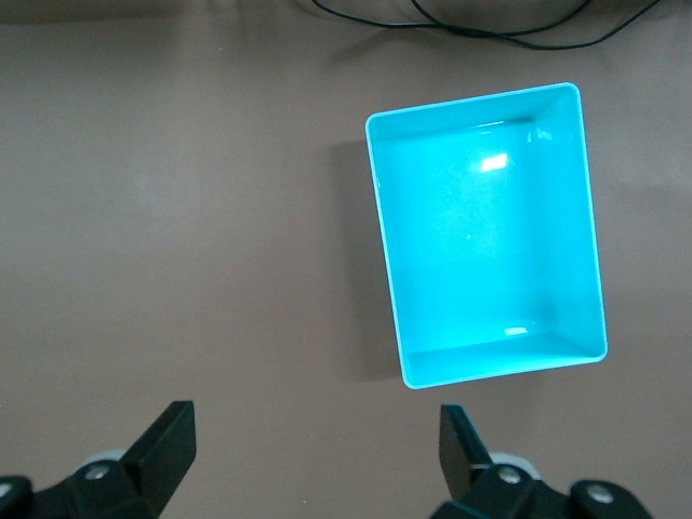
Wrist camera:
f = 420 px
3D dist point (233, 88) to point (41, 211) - 32.3 cm
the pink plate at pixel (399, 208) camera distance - pink plate not visible
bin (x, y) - (589, 249)
